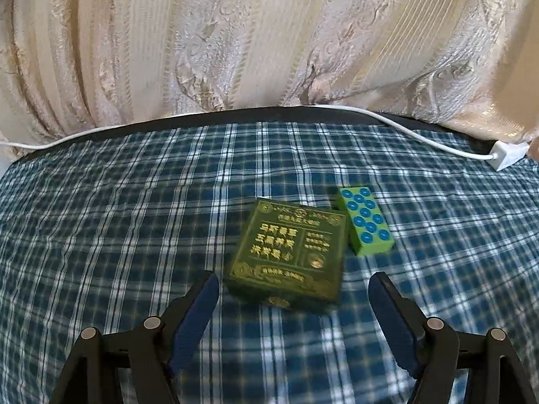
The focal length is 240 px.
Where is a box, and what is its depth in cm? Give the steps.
Location: (292, 253)
Endpoints: (237, 246), (343, 264)
Size in the image = sqrt((343 - 237)^2 + (264 - 246)^2) = 108 px
True size ≈ 6.3 cm
Depth = focal length * true size / size in the image = 240 * 6.3 / 108 = 14.0 cm
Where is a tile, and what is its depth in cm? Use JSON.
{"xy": [366, 224], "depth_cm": 18.0}
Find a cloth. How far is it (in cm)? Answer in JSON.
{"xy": [95, 241], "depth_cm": 16.1}
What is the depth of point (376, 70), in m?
0.26
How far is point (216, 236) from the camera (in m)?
0.18
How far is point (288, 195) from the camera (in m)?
0.21
